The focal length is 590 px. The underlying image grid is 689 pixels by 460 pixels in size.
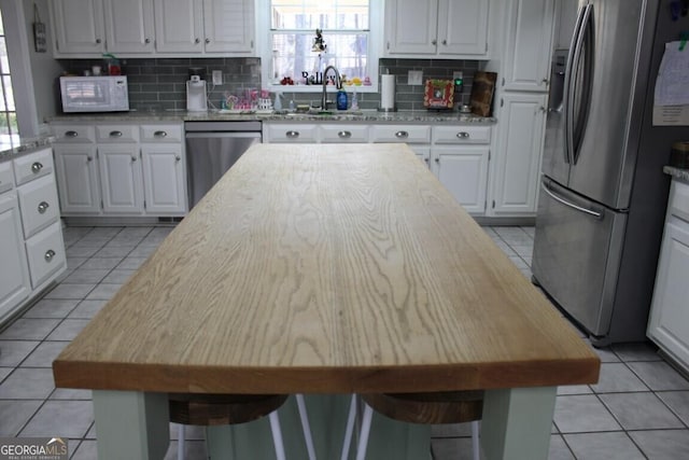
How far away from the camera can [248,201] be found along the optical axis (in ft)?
6.27

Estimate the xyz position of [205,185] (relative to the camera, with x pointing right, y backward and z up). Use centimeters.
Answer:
(-111, -471, 35)

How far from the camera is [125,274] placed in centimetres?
379

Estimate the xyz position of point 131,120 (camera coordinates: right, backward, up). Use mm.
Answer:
(-1647, -4578, 851)

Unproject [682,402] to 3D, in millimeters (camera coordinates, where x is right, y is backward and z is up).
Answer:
(1396, -2445, -713)

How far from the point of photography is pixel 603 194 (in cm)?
276

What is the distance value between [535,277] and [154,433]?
2.96 metres

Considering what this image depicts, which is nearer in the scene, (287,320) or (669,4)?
(287,320)

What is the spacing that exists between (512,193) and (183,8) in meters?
3.02

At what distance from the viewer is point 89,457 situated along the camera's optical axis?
2.05 metres

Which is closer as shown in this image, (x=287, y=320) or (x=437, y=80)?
(x=287, y=320)

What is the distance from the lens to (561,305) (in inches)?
127

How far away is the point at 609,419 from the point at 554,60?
195 centimetres

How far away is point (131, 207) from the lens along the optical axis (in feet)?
15.6

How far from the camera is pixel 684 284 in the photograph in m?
2.50

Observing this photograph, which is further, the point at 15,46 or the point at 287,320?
the point at 15,46

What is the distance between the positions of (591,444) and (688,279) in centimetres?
84

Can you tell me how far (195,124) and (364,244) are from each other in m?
3.44

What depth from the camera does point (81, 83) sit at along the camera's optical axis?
4684 mm

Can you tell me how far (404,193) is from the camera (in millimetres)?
2059

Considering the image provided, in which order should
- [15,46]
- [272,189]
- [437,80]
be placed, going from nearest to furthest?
[272,189] < [15,46] < [437,80]

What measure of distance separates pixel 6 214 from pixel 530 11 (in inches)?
146

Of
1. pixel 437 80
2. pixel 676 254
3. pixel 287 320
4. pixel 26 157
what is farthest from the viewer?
pixel 437 80
